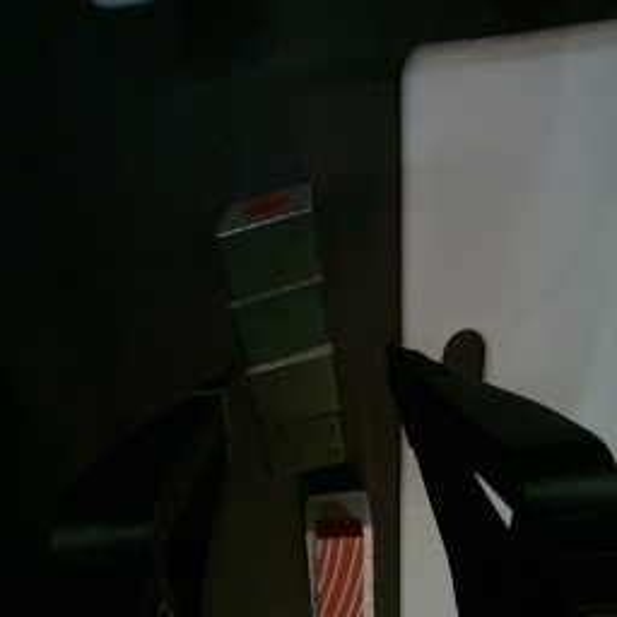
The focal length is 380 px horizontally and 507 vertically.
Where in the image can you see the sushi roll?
[280, 326]

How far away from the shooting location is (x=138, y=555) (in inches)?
2.70

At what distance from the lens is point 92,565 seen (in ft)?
0.225

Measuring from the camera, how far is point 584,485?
71mm

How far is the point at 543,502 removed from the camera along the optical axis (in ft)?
0.233

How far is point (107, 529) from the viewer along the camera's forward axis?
69 millimetres

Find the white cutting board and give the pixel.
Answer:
(516, 220)
